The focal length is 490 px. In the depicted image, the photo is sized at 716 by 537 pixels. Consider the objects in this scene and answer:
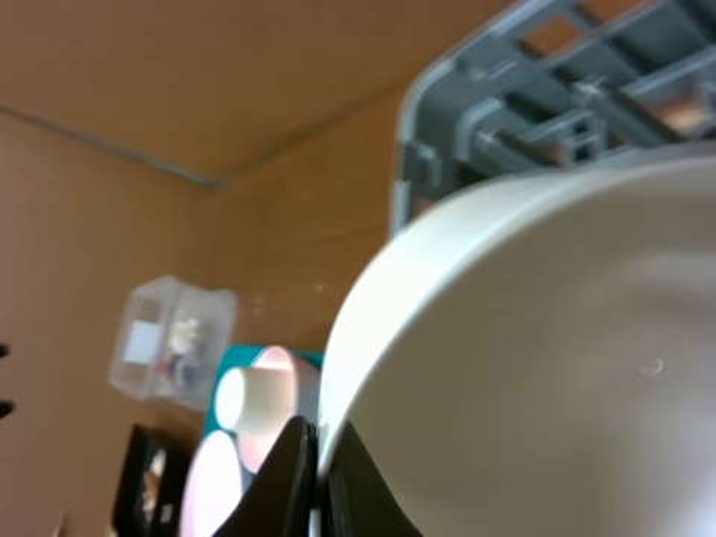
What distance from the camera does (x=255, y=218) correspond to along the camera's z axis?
2.510 ft

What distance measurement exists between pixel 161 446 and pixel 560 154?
2.361 feet

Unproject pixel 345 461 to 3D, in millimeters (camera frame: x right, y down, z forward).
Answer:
(-2, 29, 74)

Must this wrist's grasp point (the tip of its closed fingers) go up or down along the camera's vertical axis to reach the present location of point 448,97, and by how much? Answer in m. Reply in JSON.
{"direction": "up", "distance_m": 0.140}

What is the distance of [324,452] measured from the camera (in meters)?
0.076

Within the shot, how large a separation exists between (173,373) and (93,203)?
1.542ft

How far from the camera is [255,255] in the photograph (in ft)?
2.363

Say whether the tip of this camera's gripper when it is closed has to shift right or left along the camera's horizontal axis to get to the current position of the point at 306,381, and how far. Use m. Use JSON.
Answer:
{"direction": "left", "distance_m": 0.040}

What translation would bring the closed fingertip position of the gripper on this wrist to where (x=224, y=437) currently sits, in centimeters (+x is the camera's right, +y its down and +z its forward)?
(-16.1, 17.9, 50.4)

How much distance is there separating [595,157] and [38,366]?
1.028 metres

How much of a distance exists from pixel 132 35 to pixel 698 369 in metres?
0.609

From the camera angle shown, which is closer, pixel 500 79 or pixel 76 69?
pixel 500 79

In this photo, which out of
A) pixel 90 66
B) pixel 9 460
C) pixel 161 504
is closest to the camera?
pixel 90 66

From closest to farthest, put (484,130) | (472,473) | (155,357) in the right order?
(472,473), (484,130), (155,357)

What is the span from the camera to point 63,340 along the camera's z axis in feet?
3.090

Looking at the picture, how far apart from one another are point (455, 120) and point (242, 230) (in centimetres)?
55.1

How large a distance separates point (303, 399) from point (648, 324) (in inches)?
13.12

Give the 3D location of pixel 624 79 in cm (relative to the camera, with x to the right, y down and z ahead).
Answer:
(14.6, -10.4, 27.8)

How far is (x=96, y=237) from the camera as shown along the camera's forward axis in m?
0.987

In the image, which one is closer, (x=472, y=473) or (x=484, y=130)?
(x=472, y=473)

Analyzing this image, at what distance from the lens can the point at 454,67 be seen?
11.23 inches

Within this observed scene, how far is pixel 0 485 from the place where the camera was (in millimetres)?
867

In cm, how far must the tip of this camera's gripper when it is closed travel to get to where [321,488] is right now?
2.2

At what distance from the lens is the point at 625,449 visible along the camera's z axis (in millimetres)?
147

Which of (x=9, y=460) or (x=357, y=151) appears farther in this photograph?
(x=9, y=460)

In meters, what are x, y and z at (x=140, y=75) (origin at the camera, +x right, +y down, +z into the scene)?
(-0.292, -0.260, 0.624)

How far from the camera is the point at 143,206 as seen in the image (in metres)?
1.051
